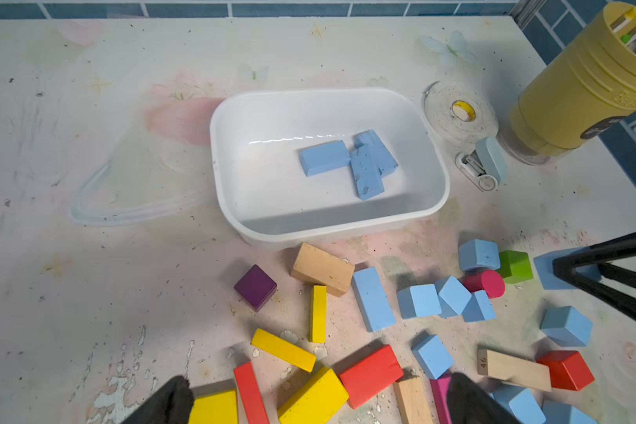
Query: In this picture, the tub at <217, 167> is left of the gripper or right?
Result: The answer is left.
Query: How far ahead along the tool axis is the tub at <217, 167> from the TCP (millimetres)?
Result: Looks like 181 mm.
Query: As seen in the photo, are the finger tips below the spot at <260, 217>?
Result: Yes.
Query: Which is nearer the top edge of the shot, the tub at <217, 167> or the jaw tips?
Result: The tub at <217, 167> is nearer the top of the shot than the jaw tips.
